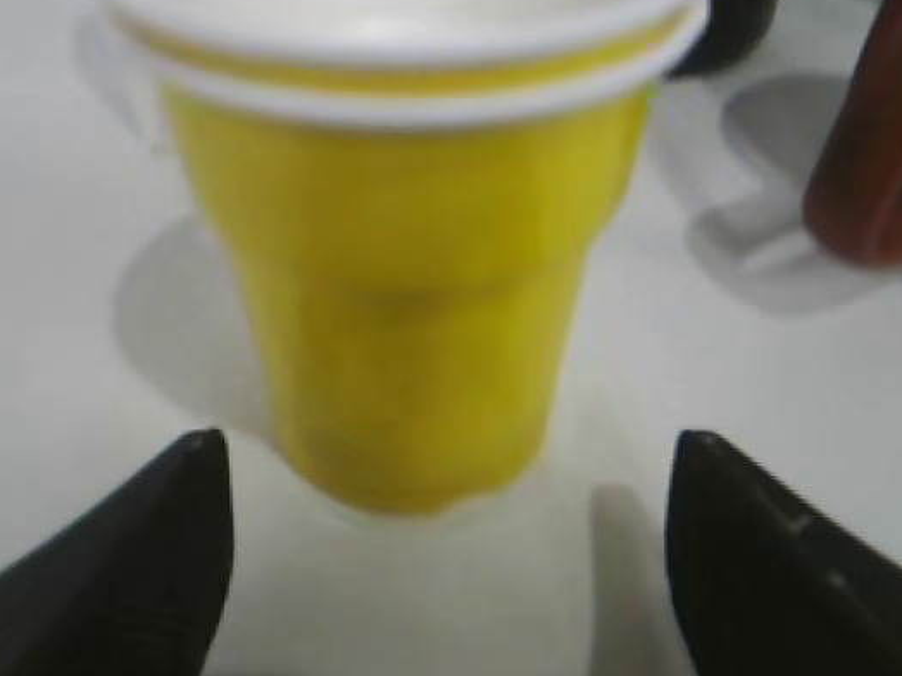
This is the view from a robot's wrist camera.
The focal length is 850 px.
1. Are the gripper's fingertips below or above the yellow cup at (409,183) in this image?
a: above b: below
b: below
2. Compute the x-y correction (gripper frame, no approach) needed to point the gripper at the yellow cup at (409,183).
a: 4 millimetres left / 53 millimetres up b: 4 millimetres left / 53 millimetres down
a: 4 millimetres left / 53 millimetres up
